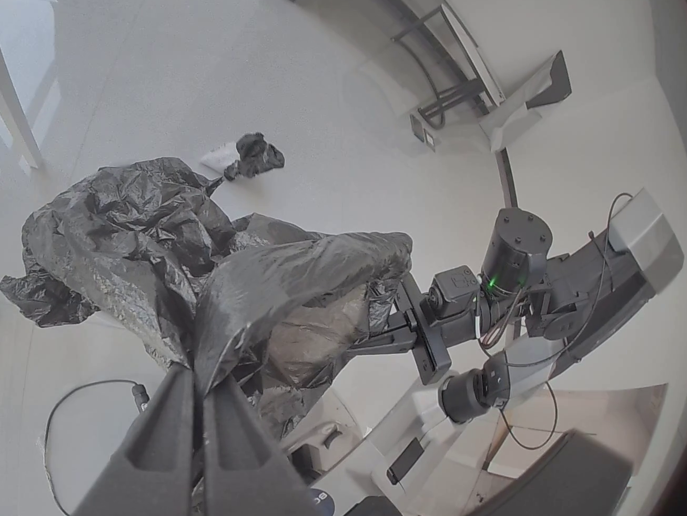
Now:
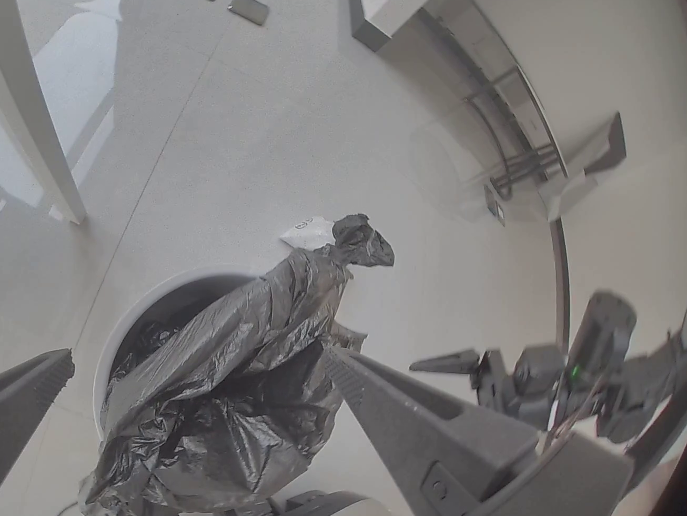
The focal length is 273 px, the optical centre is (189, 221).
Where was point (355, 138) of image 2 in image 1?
[268, 79]
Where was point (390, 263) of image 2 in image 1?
[281, 165]
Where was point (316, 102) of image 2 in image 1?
[231, 52]
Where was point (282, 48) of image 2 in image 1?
[199, 8]
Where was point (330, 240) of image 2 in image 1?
[237, 157]
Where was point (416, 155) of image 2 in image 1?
[333, 89]
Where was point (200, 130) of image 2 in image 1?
[127, 86]
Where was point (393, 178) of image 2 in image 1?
[307, 109]
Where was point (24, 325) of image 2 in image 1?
[6, 254]
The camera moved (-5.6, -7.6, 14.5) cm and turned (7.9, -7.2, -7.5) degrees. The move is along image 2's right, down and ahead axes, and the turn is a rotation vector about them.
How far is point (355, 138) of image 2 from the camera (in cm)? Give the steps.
In image 1: (268, 79)
Lens distortion: too large to triangulate
Depth ≈ 68.0 cm
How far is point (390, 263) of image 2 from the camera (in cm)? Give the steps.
In image 1: (281, 165)
Lens distortion: too large to triangulate
Depth ≈ 36.6 cm
